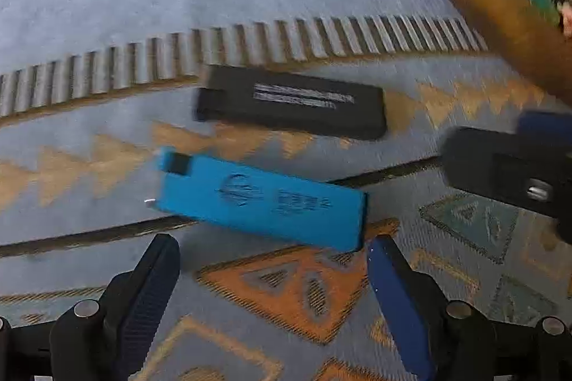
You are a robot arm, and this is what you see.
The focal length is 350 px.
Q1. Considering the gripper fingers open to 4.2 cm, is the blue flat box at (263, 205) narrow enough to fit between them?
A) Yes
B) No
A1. A)

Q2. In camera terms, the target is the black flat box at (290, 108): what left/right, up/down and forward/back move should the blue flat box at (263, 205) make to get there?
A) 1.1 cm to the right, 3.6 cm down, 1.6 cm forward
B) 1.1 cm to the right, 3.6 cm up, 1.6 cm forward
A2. B)

